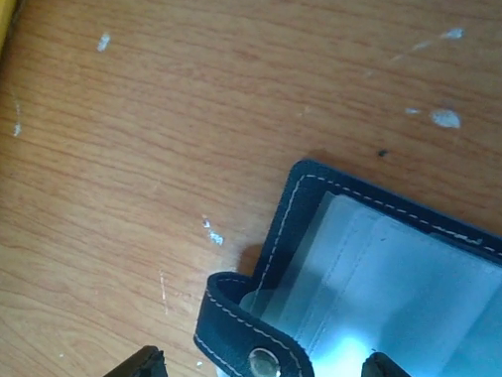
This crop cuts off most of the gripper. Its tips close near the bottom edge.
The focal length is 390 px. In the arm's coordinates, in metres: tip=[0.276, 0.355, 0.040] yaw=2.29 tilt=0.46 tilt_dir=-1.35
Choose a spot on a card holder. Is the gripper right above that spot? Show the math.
Card holder: pixel (229, 334)
Where the gripper would land: (269, 362)
Offset right in the picture ~ -0.014 m
Offset up in the picture ~ 0.003 m
Picture right, in the arm's axes = (cos(yaw), sin(yaw)) = (cos(2.29), sin(2.29)) = (-0.659, 0.752)
Picture up, in the arm's axes = (-sin(yaw), cos(yaw)) = (-0.752, -0.659)
Move = offset right * picture right + offset up * picture up = -0.014 * (-0.659, 0.752) + 0.003 * (-0.752, -0.659) = (0.007, -0.013) m
New position = tip + move = (0.276, 0.355) + (0.007, -0.013) = (0.283, 0.342) m
Distance to move = sqrt(0.007**2 + (-0.013)**2) = 0.015 m
Lined up (within 0.02 m)? 0.015 < 0.02, so yes
